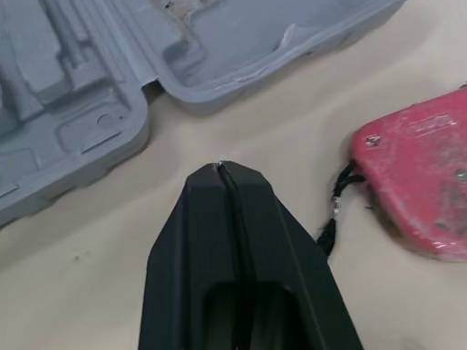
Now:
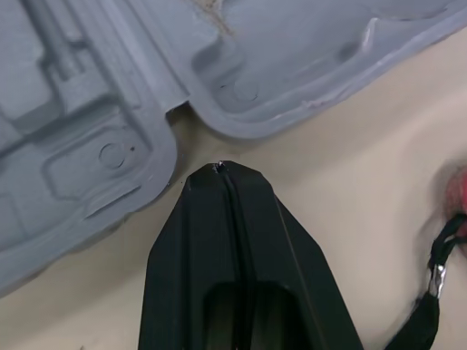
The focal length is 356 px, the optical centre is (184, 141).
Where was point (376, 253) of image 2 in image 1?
[296, 192]
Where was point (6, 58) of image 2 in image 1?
[34, 52]
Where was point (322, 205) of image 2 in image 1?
[257, 158]
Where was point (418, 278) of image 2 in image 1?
[327, 210]
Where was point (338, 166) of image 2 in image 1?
[271, 131]
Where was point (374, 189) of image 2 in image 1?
[297, 148]
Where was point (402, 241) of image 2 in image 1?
[315, 184]
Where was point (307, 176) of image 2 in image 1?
[247, 137]
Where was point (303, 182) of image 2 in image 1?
[244, 141]
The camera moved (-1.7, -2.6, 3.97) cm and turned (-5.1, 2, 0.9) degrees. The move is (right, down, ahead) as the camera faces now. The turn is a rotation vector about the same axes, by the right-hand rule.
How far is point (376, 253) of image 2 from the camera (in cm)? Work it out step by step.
In image 1: (296, 192)
Lens distortion: small
Without the rotation = (296, 192) rotated by (5.1, -2, -0.9) degrees = (282, 158)
Shift in y = 158 - 253 = -95 px
Pixels from centre = 158 - 141 = 17 px
Depth = (focal length * move down - pixels from centre * move ahead) / shift = (356 * (-2.6) - 17 * 3.97) / (-95) = (-925.6 - 67.49) / (-95) = -993.09 / (-95) = 10.5 cm
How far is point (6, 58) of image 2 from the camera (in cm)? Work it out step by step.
In image 1: (34, 52)
Lens distortion: small
Without the rotation = (34, 52) rotated by (5.1, -2, -0.9) degrees = (13, 18)
Shift in y = 18 - 58 = -40 px
Pixels from centre = 18 - 141 = -123 px
Depth = (focal length * move down - pixels from centre * move ahead) / shift = (356 * (-2.6) - (-123) * 3.97) / (-40) = (-925.6 - (-488.31)) / (-40) = -437.29 / (-40) = 10.9 cm
